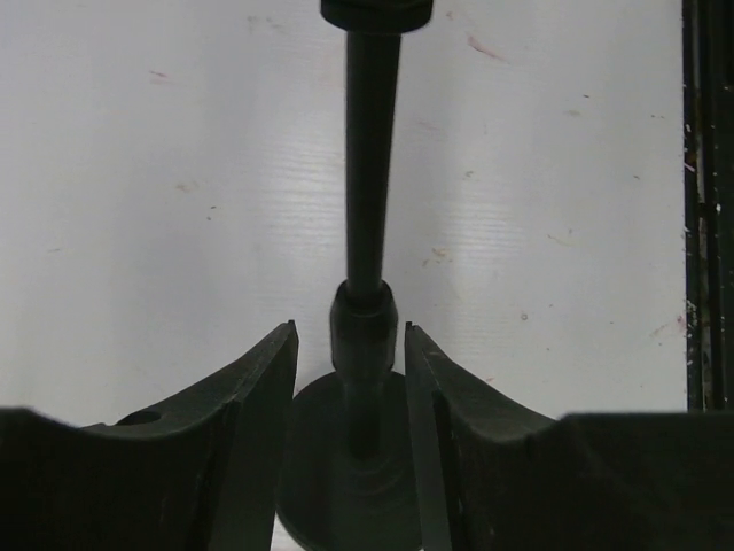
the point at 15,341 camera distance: 28.5 centimetres
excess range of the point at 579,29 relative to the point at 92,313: 4.8 centimetres
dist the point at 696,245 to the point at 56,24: 48.4 centimetres
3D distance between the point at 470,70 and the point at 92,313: 31.2 centimetres
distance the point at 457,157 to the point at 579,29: 14.4 centimetres
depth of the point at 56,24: 31.4 centimetres
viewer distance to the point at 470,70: 32.8 centimetres
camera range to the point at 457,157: 31.9 centimetres
